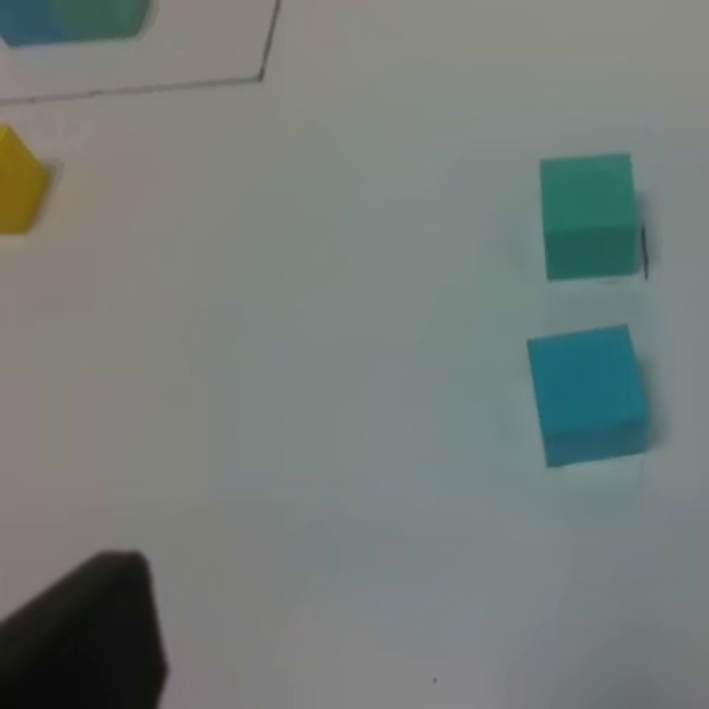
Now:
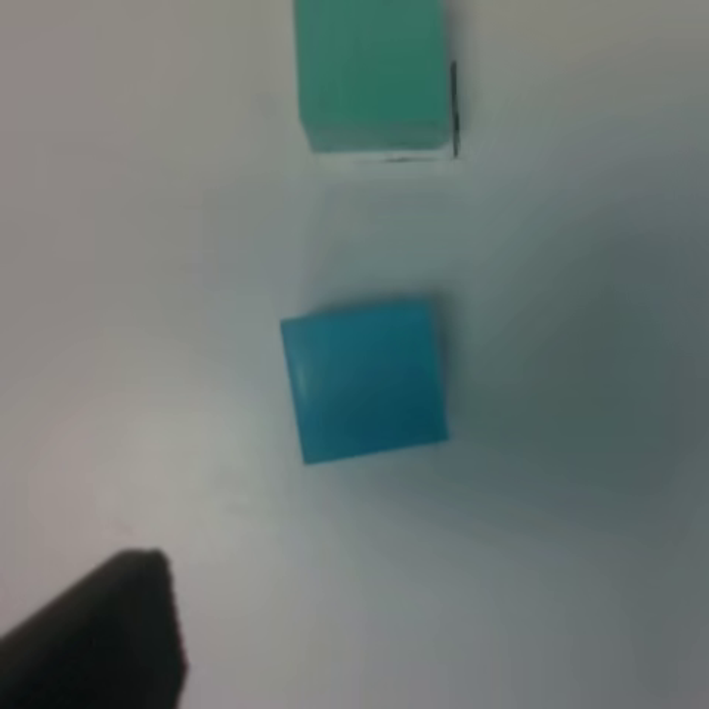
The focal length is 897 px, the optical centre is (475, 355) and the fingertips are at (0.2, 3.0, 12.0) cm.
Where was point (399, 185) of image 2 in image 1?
[606, 296]
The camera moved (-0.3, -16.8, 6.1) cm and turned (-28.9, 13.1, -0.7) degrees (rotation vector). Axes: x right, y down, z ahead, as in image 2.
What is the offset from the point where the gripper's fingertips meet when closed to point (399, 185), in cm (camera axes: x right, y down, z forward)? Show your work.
Match in image 1: (606, 296)
Lens distortion: small
Without the rotation = (606, 296) rotated by (28.9, -13.1, 0.7) degrees = (404, -219)
Parallax in y = -219 − 185 = -404 px
Pixels from centre = -219 − 355 = -574 px
Depth = (focal length × move down − pixels from centre × move ahead) / parallax = (897 × (-16.8) − (-574) × 6.1) / (-404) = (-15069.6 − (-3501.4)) / (-404) = -11568.2 / (-404) = 28.6 cm
Right of the camera = (x − centre x) × depth / focal length = (399 − 475) × 28.6 / 897 = -2.4 cm
Down from the camera = (y − centre y) × depth / focal length = (185 − 355) × 28.6 / 897 = -5.4 cm
From the fingertips = (right, down, depth) − fingertips = (-2.4, -5.4, 28.6) − (0.2, 3.0, 12.0) = (-2.6, -8.4, 16.6) cm
Between the fingers? no
